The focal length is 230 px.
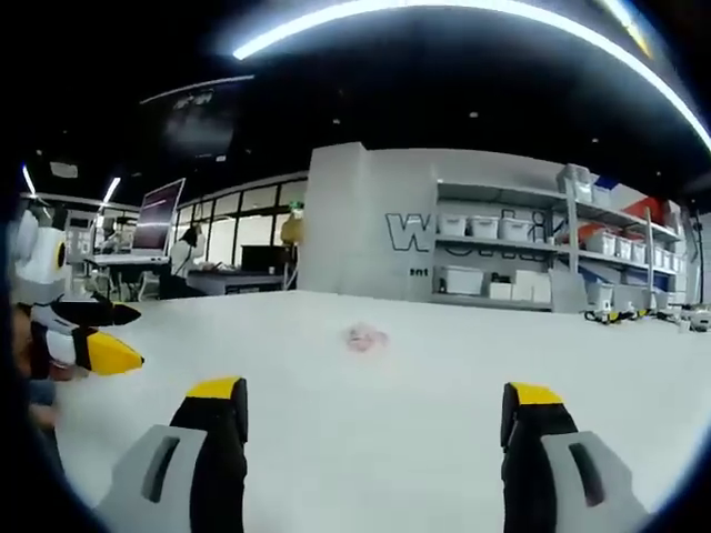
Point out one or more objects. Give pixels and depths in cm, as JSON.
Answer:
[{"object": "table", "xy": [368, 444], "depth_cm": 15.0}, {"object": "resealable bag", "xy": [366, 339], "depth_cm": 43.3}]

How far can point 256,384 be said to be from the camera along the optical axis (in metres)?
0.223

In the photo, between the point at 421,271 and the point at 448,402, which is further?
the point at 421,271

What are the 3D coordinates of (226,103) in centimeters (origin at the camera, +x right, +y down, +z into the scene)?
(-45.7, -55.2, 49.2)

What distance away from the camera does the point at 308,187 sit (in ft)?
9.577

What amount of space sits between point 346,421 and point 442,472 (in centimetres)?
9.9

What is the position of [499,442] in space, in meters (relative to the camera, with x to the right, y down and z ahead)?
(0.110, 0.141, 0.139)

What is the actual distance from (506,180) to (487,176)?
26.8 centimetres

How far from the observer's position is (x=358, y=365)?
320 mm

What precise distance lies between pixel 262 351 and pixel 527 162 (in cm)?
356.8

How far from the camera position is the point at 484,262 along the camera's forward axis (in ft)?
8.473

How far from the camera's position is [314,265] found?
2.882 metres

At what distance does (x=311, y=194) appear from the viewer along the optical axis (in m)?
2.904

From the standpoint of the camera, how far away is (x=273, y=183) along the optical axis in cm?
390.5

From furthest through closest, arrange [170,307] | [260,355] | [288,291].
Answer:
[288,291] > [170,307] > [260,355]

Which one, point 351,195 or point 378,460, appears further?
point 351,195

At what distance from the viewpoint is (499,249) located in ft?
8.296

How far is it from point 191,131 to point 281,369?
2.511 feet
